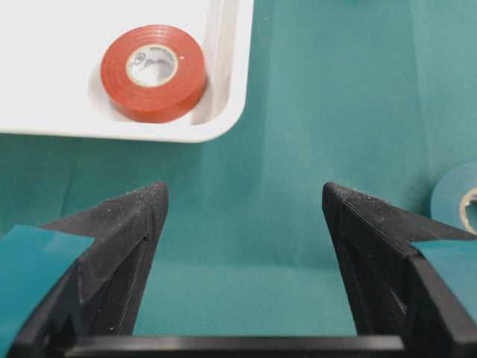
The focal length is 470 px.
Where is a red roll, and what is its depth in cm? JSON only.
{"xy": [153, 67], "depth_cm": 34.9}
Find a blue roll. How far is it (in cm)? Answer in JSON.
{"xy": [456, 190], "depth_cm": 28.6}
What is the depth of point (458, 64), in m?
0.343
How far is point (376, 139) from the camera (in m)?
0.320
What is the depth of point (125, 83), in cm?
32.2
